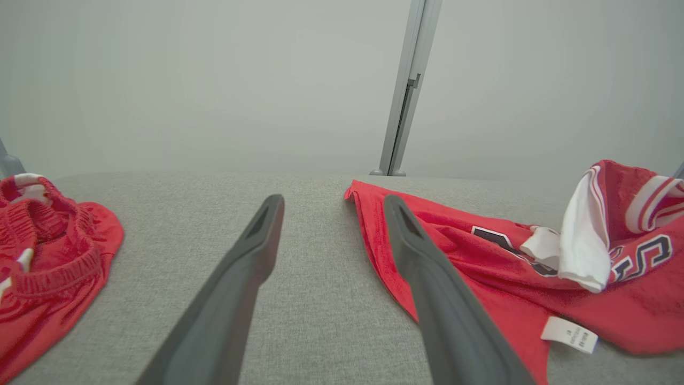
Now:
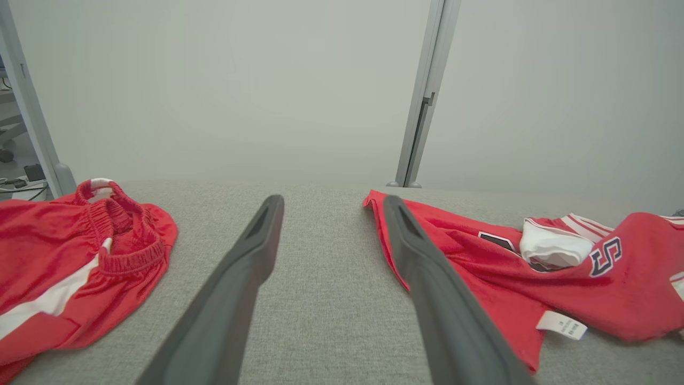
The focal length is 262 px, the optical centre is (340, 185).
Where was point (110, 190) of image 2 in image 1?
[42, 187]
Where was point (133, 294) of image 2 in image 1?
[57, 319]
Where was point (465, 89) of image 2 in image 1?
[452, 70]
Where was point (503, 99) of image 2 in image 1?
[491, 81]
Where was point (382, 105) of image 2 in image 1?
[365, 87]
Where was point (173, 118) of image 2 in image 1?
[133, 102]
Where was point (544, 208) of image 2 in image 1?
[536, 196]
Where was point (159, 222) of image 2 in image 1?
[101, 224]
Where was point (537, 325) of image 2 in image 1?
[542, 334]
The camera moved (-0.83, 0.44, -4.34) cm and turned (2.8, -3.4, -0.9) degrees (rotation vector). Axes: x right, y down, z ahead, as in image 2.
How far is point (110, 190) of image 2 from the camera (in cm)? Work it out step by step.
Same point in image 1: (42, 187)
Lens distortion: too large to triangulate
Depth by eye: about 30.0 cm
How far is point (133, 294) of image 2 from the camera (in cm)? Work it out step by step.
Same point in image 1: (57, 319)
Lens distortion: too large to triangulate
Depth by eye: about 21.4 cm
